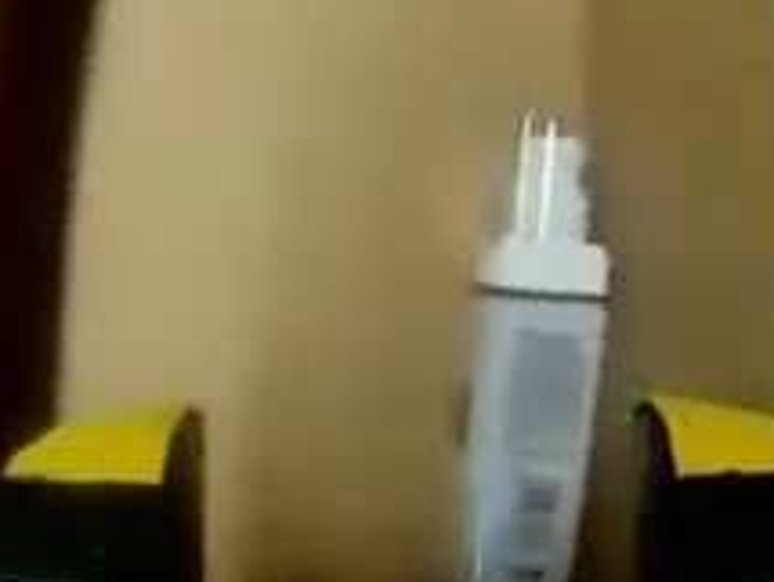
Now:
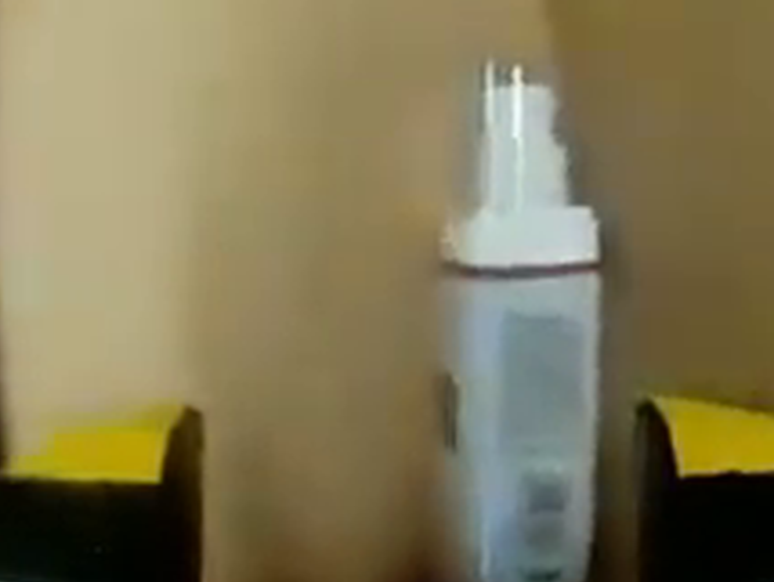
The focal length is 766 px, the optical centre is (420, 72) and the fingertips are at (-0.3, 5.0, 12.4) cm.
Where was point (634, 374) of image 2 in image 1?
[630, 391]
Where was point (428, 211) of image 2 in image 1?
[463, 243]
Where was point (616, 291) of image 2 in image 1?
[620, 320]
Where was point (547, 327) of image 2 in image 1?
[557, 345]
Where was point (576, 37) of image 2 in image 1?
[607, 99]
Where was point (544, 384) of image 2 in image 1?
[548, 396]
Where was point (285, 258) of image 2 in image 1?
[336, 271]
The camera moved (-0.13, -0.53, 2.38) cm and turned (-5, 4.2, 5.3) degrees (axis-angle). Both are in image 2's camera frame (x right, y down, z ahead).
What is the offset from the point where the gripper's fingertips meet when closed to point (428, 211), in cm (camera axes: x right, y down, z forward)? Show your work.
In image 1: (463, 243)
Lens distortion: small
Without the rotation = (463, 243) rotated by (5, -4.2, -5.3) degrees = (419, 172)
Parallax in y = 172 - 211 = -39 px
Pixels from centre = 172 - 72 = 100 px
Depth = (focal length * move down - pixels from centre * move ahead) / parallax = (766 * (-0.53) - 100 * 2.38) / (-39) = (-405.98 - 238) / (-39) = -643.98 / (-39) = 16.5 cm
Right of the camera = (x - centre x) * depth / focal length = (428 - 420) * 16.5 / 766 = 0.2 cm
Down from the camera = (y - centre y) * depth / focal length = (211 - 72) * 16.5 / 766 = 3.0 cm
Offset = (right, down, depth) - fingertips = (0.2, 3.0, 16.5) - (-0.3, 5.0, 12.4) = (0.5, -2.0, 4.1) cm
Between the fingers? no
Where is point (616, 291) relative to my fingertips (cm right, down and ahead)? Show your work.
In image 1: (620, 320)
Lens distortion: too large to triangulate
Estimated depth ≈ 13.8 cm
Right of the camera ≈ 3.7 cm
Down from the camera ≈ 4.2 cm
Offset = (right, down, depth) - fingertips = (3.7, 4.2, 13.8) - (-0.3, 5.0, 12.4) = (4.0, -0.8, 1.4) cm
Between the fingers? maybe
